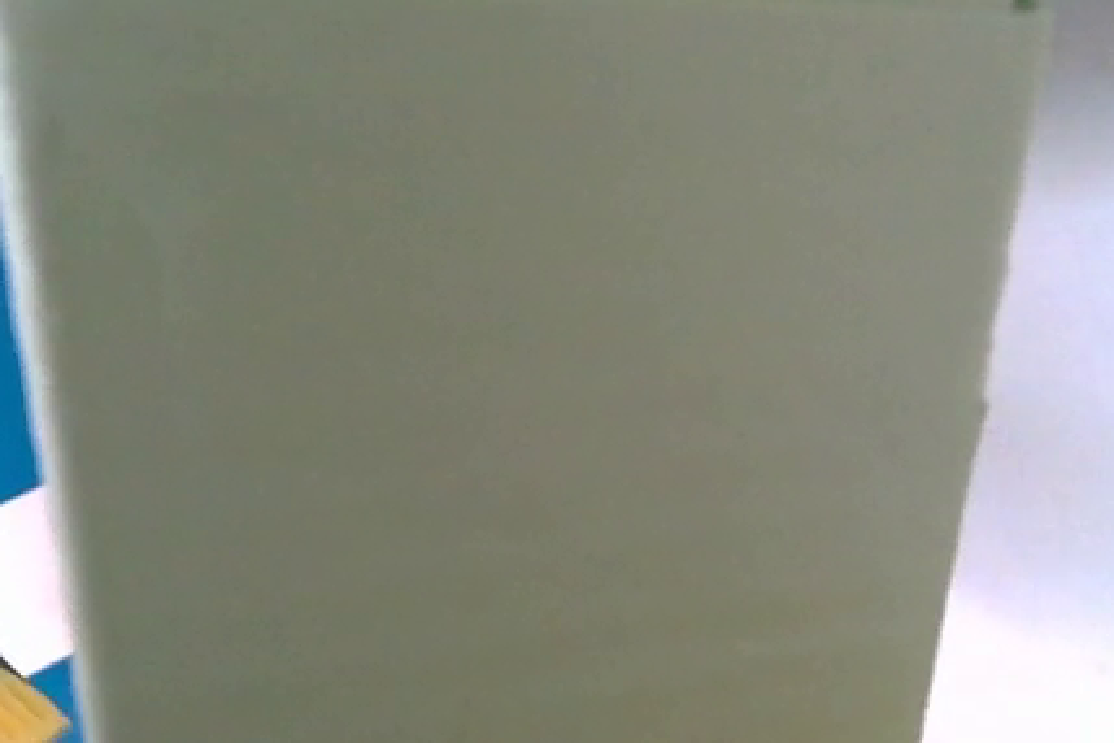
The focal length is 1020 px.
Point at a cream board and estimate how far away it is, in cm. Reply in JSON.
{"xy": [507, 323], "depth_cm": 5.1}
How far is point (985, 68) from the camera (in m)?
0.05
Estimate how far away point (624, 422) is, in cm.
5.4
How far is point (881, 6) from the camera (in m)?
0.05
